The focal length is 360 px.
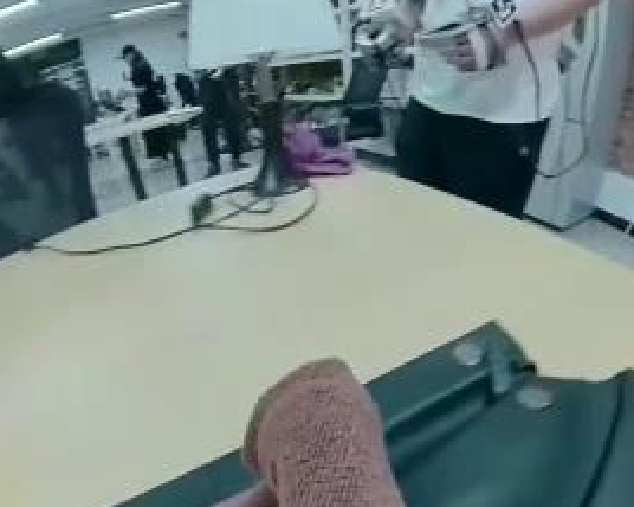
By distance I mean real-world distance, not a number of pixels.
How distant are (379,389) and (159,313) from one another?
8.71 inches

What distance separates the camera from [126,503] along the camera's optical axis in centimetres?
14.5

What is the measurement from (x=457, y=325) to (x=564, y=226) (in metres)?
2.27

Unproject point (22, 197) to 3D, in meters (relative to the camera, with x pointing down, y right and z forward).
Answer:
(-0.129, -0.543, 0.579)

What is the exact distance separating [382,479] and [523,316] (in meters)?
0.24

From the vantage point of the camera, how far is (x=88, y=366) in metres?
0.26

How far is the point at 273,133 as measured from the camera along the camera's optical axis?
56.1 cm

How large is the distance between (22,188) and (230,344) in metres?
0.61

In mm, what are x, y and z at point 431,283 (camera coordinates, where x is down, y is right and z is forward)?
(25, 104, 315)

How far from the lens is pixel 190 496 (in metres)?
0.15

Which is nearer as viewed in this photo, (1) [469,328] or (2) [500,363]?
(2) [500,363]

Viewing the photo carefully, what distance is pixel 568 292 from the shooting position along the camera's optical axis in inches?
11.28

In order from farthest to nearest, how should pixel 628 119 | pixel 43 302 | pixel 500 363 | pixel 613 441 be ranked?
pixel 628 119 > pixel 43 302 > pixel 500 363 > pixel 613 441

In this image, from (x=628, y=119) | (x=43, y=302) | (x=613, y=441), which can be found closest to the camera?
(x=613, y=441)

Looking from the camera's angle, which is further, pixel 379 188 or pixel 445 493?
pixel 379 188

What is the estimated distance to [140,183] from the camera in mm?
2760

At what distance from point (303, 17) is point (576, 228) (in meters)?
2.34

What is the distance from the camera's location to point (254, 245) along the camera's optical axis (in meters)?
0.42

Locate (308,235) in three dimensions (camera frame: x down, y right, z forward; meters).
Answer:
(-0.021, -0.010, 0.428)

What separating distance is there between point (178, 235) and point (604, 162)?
8.720 feet

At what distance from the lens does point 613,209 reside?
2058 millimetres

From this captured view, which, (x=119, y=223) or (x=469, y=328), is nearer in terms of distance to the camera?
(x=469, y=328)

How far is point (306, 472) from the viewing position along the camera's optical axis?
8.5 cm
